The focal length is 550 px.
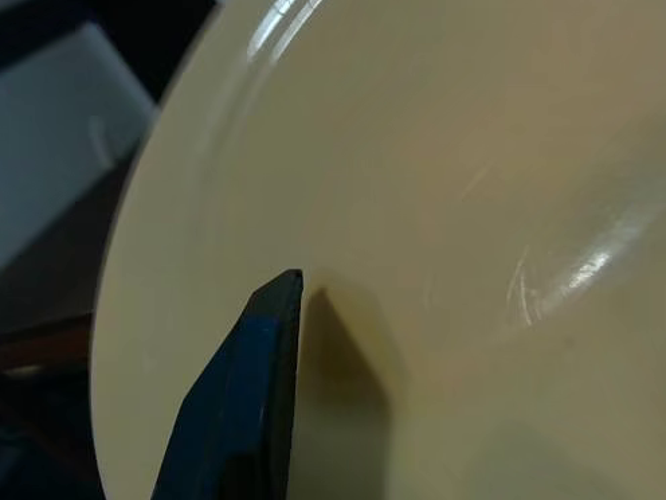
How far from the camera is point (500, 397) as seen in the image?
0.097m

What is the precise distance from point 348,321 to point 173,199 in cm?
6.3

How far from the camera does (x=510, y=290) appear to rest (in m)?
0.100

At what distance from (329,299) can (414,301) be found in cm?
1.8

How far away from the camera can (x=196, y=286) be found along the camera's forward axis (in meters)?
0.135

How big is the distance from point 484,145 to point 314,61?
0.057 meters

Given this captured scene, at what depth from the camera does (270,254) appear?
0.132 m

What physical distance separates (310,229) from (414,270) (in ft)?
0.095

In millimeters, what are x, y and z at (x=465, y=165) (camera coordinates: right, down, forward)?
(27, -17, 111)

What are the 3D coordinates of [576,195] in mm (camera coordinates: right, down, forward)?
(44, -10, 98)

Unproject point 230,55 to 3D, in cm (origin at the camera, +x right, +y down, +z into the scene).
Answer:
(-2.9, -5.4, 15.0)

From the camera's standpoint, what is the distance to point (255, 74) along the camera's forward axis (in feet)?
0.485

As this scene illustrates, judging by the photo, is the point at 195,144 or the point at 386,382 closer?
the point at 386,382

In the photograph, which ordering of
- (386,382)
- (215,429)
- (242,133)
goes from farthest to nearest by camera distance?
(242,133)
(386,382)
(215,429)

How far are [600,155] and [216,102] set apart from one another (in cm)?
9.9

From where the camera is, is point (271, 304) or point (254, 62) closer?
point (271, 304)

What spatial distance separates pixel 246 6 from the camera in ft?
0.485

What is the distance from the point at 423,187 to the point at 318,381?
45 mm

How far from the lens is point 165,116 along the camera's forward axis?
15.1 cm

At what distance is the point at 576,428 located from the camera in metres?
0.089

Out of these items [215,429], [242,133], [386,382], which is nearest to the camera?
[215,429]

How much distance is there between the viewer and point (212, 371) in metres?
0.084
